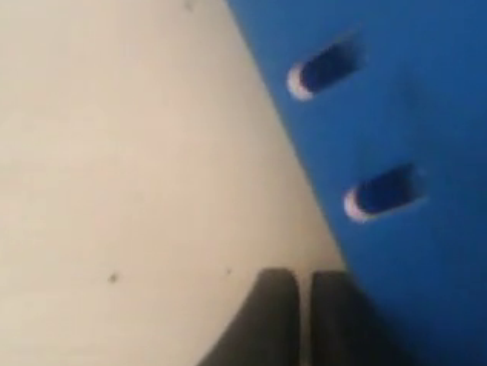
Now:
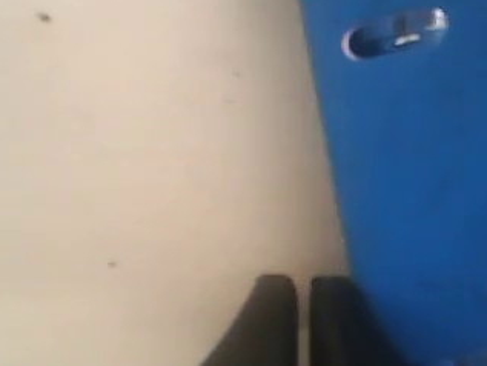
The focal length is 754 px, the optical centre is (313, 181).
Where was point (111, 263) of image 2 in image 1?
[260, 221]
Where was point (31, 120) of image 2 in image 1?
[190, 85]
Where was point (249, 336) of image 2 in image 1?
on the gripper
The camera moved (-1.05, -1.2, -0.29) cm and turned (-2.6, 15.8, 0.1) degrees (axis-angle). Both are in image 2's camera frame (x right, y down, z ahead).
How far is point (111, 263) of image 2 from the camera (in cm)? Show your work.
In image 1: (260, 221)
Lens distortion: small
With the camera's turn undone = (260, 221) rotated by (2.6, -15.8, -0.1) degrees = (41, 188)
Shift in y = 188 − 263 = -75 px
Pixels from centre = 188 − 181 = 7 px
Depth = (focal length × move down − pixels from centre × move ahead) ÷ shift = (754 × (-1.2) − 7 × (-0.29)) ÷ (-75) = (-904.8 − (-2.03)) ÷ (-75) = -902.77 ÷ (-75) = 12.0 cm
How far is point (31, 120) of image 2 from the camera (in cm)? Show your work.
In image 1: (190, 85)
Lens distortion: small
With the camera's turn undone = (190, 85) rotated by (2.6, -15.8, -0.1) degrees = (-42, 40)
Shift in y = 40 − 120 = -80 px
Pixels from centre = 40 − 181 = -141 px
Depth = (focal length × move down − pixels from centre × move ahead) ÷ shift = (754 × (-1.2) − (-141) × (-0.29)) ÷ (-80) = (-904.8 − 40.89) ÷ (-80) = -945.69 ÷ (-80) = 11.8 cm
